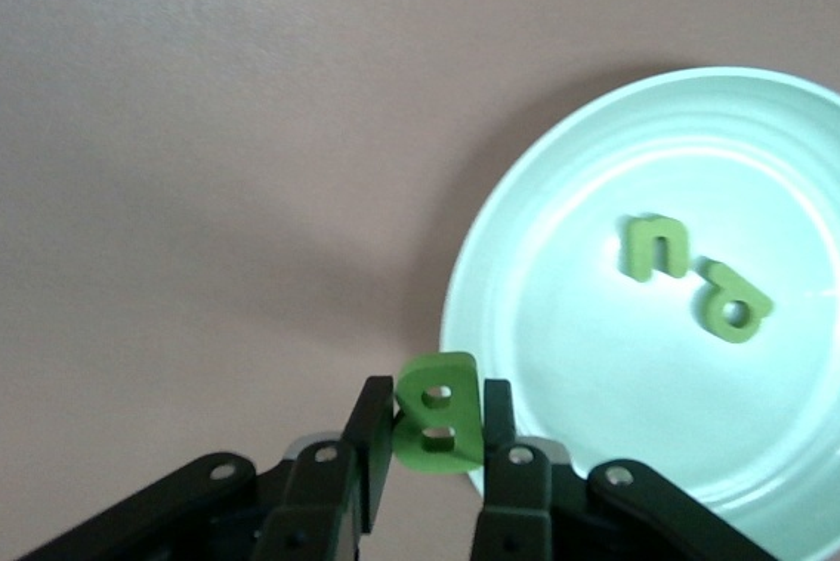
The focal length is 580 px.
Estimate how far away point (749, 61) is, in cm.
22.3
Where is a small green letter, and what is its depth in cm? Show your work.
Pixel: (437, 434)
Endpoints: (438, 354), (438, 472)
Size in pixels = 472 - 354 = 118 px
True size ~ 3.0 cm
Depth = focal length * true size / size in pixels = 580 * 3.0 / 118 = 14.7 cm
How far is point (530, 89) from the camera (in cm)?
21.5
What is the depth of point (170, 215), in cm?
20.6
